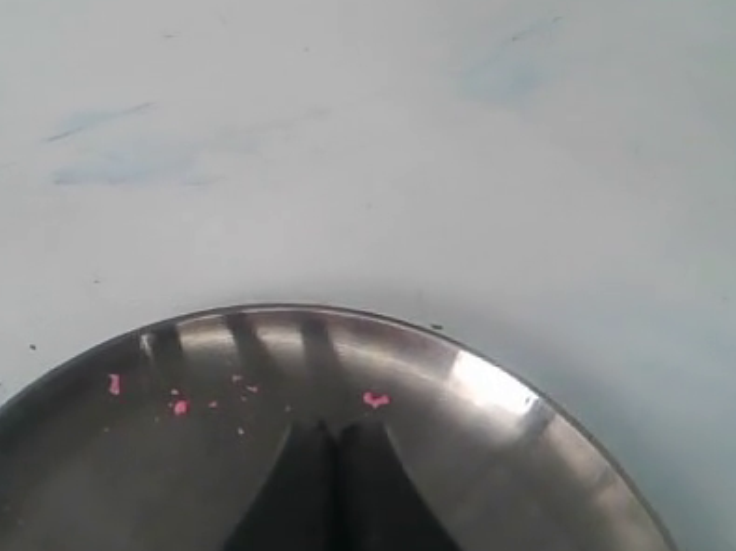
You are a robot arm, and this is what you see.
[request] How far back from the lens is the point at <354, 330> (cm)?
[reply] Maybe 37.0cm.
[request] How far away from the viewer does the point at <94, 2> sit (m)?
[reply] It's about 0.534m away.
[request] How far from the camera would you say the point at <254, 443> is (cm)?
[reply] Roughly 34.1cm.
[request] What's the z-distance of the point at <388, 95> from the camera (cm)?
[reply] 50.3cm from the camera.
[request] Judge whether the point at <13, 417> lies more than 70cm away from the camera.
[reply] no
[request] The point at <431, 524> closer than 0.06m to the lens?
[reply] no
